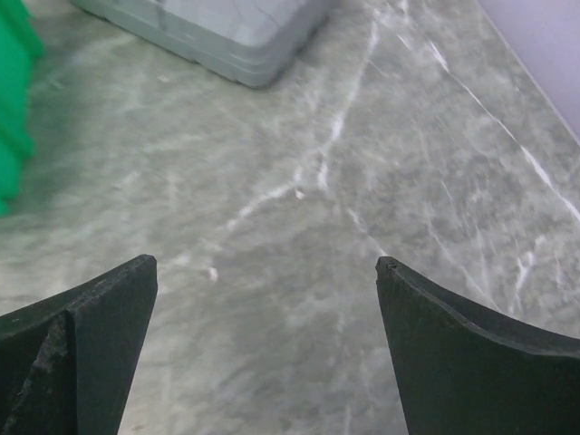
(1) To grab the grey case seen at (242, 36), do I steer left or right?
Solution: left
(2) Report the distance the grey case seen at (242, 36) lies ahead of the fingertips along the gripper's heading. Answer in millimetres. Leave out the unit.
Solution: 160
